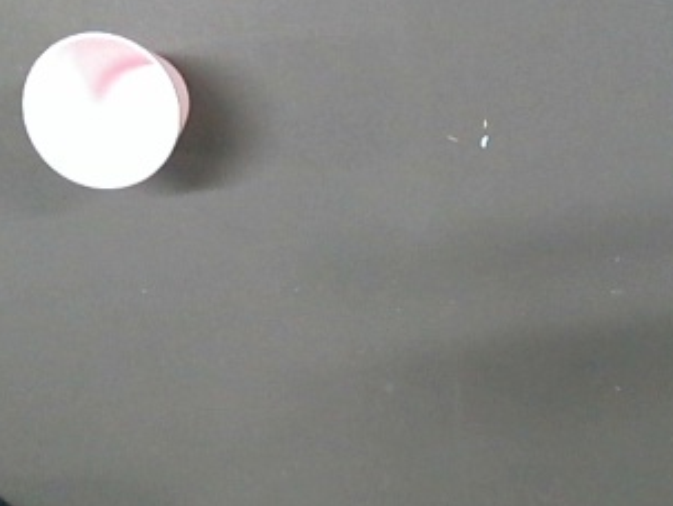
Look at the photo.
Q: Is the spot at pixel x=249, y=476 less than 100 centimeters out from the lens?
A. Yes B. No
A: A
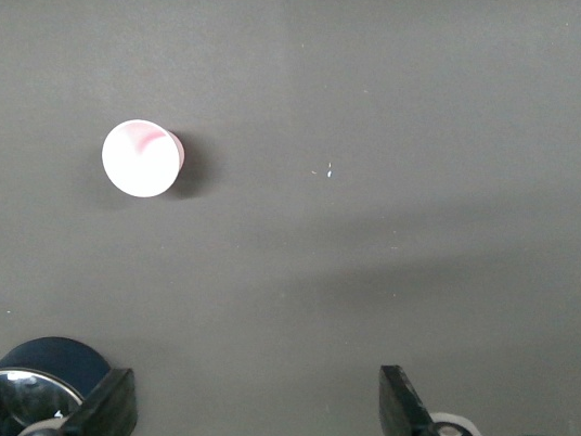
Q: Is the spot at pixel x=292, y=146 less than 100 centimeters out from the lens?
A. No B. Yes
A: B
